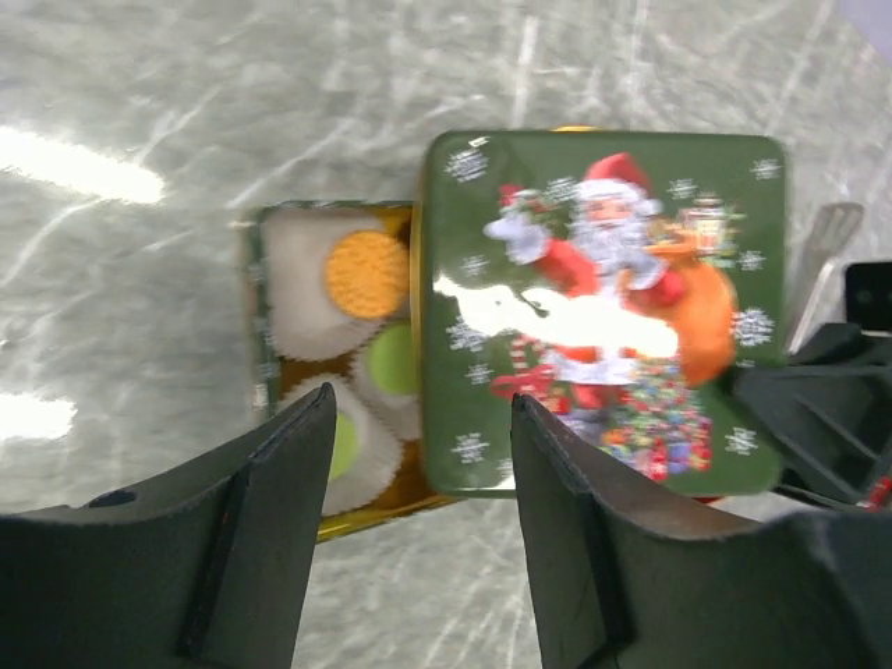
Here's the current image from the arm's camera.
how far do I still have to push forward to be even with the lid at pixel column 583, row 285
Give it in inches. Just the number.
3.6
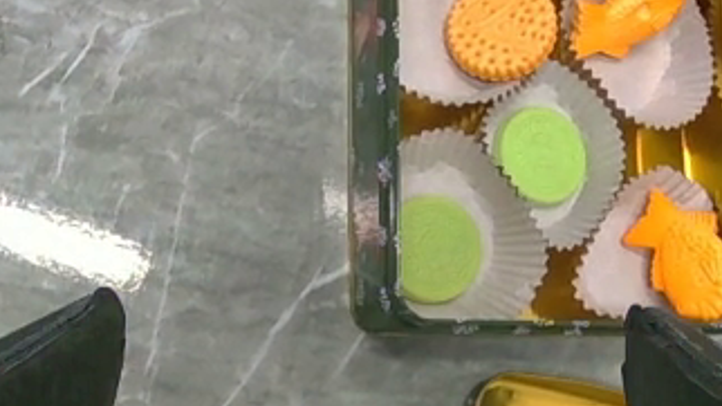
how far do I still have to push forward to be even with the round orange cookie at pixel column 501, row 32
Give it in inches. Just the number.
8.7
